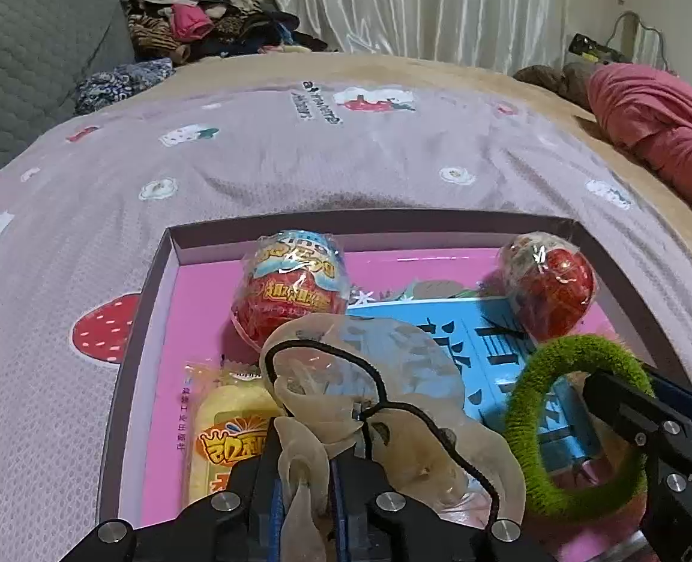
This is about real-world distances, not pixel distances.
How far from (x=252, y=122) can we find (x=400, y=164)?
0.21 m

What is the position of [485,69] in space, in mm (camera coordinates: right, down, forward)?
(568, -860, 1240)

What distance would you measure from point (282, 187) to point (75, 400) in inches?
8.54

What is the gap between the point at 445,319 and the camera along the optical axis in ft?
0.68

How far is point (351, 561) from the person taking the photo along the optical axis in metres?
0.06

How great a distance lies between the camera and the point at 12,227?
26.2 cm

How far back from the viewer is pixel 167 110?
51.6 cm

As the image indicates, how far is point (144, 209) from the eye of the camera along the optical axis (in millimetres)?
274

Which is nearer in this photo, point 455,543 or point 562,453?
point 455,543

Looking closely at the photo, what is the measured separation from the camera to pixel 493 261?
25.1 centimetres

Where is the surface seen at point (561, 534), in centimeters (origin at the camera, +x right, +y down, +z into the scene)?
(10.2, 10.7, 11.6)

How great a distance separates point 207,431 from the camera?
0.12 meters

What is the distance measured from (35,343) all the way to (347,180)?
26.7cm

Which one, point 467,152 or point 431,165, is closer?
point 431,165

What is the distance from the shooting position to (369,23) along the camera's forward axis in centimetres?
187.7

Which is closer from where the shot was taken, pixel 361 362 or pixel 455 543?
pixel 455 543

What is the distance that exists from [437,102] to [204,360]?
584 mm

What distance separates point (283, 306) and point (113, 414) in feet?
0.28

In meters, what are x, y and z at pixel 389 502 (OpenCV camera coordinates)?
(0.011, 0.048, 0.071)

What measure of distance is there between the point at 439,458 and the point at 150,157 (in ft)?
1.32

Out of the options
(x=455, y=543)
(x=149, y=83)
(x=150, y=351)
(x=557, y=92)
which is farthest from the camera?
(x=557, y=92)

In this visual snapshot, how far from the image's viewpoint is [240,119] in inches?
17.42

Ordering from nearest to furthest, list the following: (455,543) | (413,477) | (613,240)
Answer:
(455,543) < (413,477) < (613,240)
